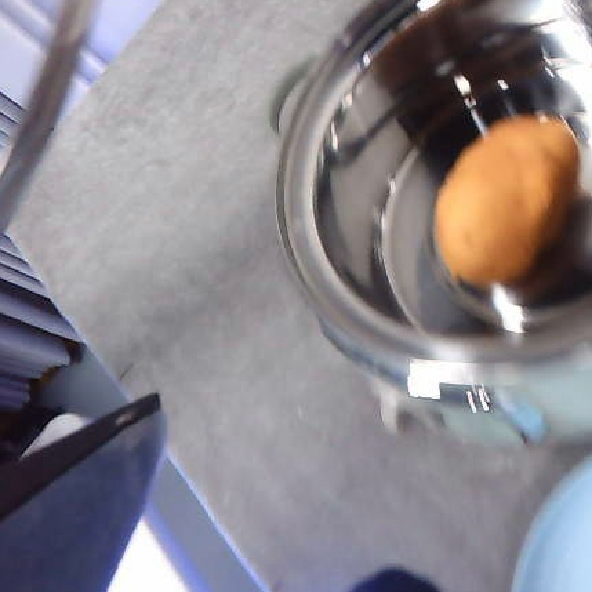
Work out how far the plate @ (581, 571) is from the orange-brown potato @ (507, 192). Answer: Around 19.6 centimeters, point to point.
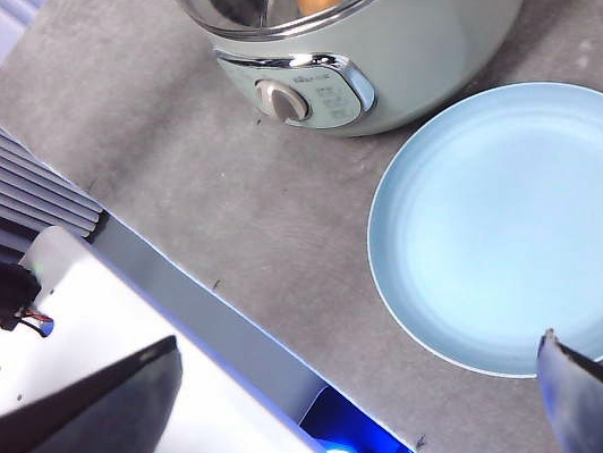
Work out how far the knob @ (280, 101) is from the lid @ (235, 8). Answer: Around 8.9 centimeters, point to point.
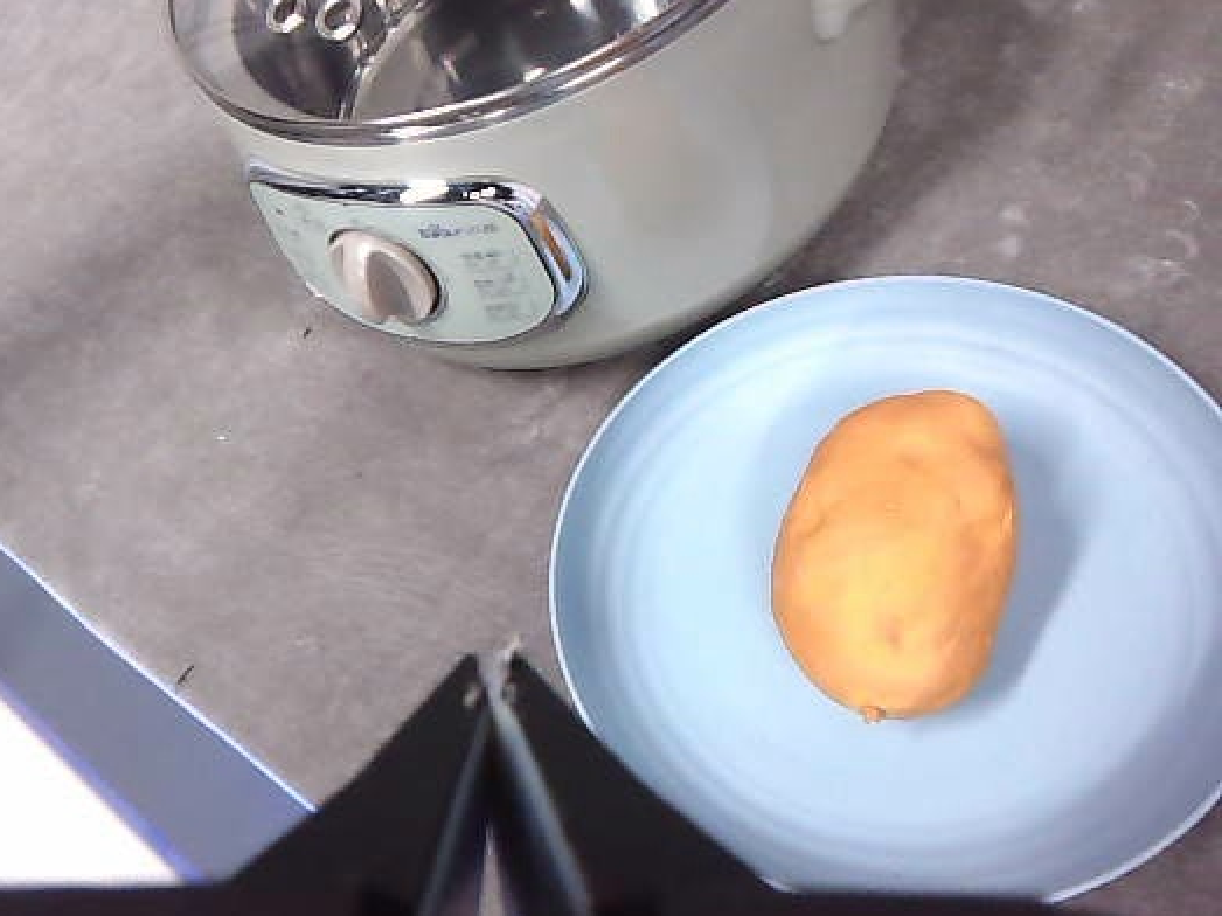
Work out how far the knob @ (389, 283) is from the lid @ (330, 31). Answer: Around 14.4 centimeters, point to point.
